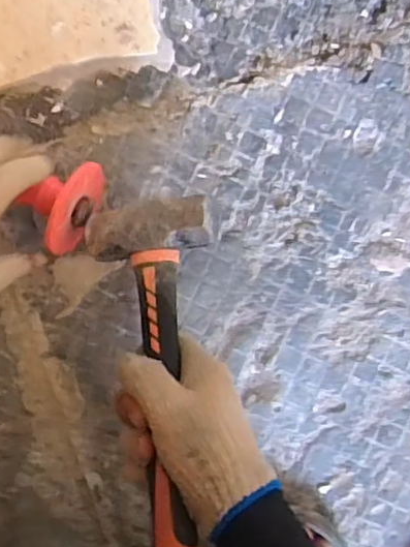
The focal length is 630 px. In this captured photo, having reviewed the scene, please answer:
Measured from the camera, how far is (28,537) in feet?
1.84

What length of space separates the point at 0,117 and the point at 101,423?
0.28 m

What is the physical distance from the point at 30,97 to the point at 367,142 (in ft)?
0.96

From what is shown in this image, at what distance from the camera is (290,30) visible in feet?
1.76

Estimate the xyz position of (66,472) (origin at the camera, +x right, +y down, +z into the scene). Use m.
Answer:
(-0.122, 0.174, 0.556)

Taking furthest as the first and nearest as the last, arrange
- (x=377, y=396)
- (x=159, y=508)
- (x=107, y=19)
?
1. (x=377, y=396)
2. (x=107, y=19)
3. (x=159, y=508)

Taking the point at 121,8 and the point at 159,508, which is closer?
the point at 159,508

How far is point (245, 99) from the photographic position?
0.54 meters

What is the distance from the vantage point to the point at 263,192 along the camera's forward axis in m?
0.55

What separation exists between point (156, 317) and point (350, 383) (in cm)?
20.9

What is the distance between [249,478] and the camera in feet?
1.34

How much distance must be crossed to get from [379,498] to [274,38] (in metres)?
0.43

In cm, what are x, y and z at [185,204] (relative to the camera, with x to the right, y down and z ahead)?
(-1.4, -5.1, 45.6)

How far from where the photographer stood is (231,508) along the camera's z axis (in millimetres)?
404

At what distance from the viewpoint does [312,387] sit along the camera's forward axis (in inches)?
22.29

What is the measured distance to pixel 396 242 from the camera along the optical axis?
0.56m

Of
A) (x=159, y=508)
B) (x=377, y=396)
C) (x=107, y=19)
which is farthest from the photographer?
(x=377, y=396)

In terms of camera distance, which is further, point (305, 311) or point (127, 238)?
point (305, 311)

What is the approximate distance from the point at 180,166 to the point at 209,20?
0.422 ft

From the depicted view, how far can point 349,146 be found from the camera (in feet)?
1.80

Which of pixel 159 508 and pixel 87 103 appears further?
pixel 87 103

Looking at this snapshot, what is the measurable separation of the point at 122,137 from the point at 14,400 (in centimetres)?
24.6

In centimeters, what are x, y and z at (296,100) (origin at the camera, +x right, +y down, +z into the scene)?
(8.1, -15.2, 54.4)
